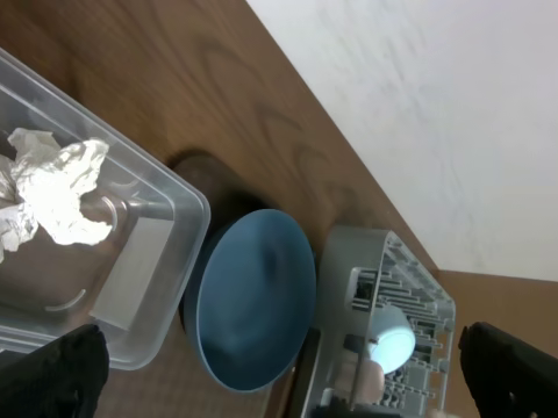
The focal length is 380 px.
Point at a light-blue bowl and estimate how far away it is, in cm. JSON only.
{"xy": [249, 300], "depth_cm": 47.4}
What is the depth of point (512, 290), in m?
1.025
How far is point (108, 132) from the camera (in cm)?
23.1
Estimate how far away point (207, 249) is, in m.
0.377
